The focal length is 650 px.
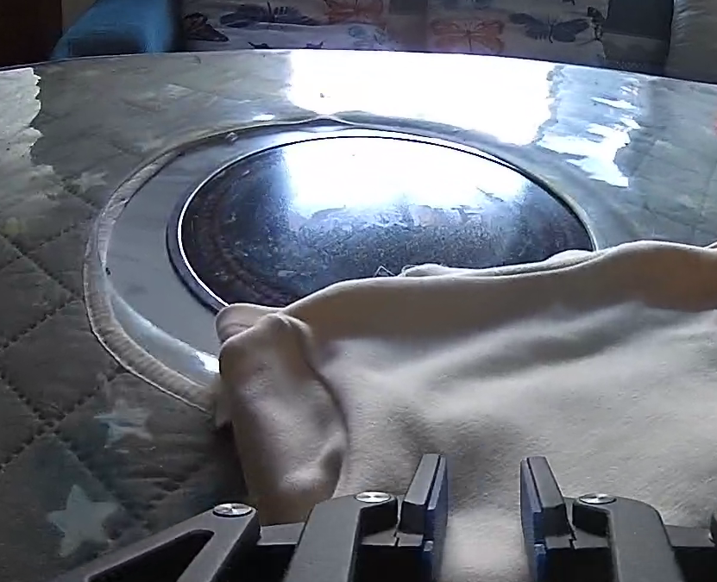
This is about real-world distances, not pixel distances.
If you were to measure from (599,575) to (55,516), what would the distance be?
16.6 cm

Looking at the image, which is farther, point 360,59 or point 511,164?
point 360,59

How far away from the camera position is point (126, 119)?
45.1 cm

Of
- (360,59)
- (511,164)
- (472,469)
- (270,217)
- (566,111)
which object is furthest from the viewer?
(360,59)

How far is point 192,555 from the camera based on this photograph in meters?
0.088

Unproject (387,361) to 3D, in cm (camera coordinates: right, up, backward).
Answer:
(1.0, -2.4, -21.8)

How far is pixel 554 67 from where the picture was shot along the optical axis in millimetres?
653

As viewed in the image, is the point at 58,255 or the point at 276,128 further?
the point at 276,128

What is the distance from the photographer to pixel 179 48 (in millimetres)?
1551

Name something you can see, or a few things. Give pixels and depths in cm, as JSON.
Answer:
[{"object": "round dark inset", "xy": [385, 218], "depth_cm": 35.5}]

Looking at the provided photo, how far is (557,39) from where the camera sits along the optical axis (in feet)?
5.964

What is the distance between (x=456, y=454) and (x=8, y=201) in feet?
1.017

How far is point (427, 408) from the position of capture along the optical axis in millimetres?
194

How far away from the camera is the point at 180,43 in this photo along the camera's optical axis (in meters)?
1.556

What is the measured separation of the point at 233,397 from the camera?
0.204 m

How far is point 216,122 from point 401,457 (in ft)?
1.136

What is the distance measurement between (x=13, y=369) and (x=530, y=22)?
1886 millimetres

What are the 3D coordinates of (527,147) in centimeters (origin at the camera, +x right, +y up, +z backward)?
(12.1, 10.6, -45.1)
